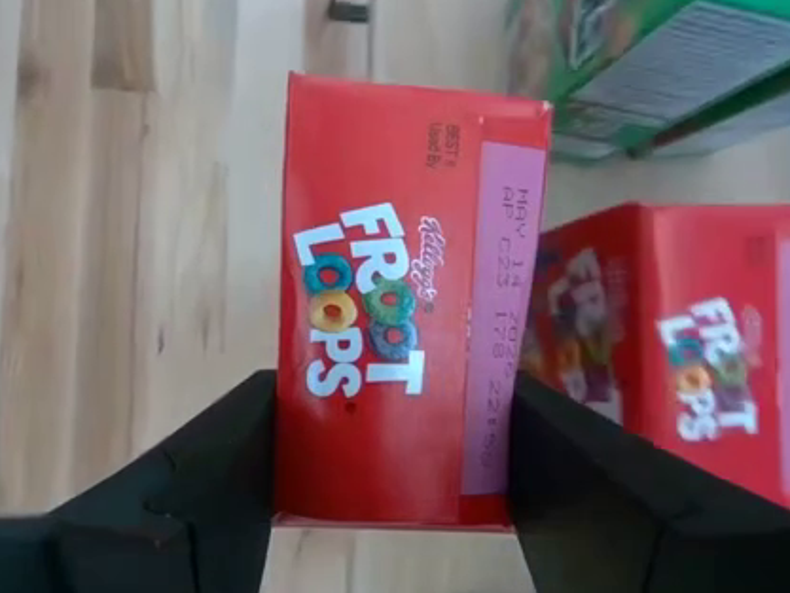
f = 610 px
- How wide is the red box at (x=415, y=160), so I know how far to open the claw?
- 3.6 cm.
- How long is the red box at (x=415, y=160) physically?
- 6.5 cm.
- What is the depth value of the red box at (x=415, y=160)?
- 9.0 cm.
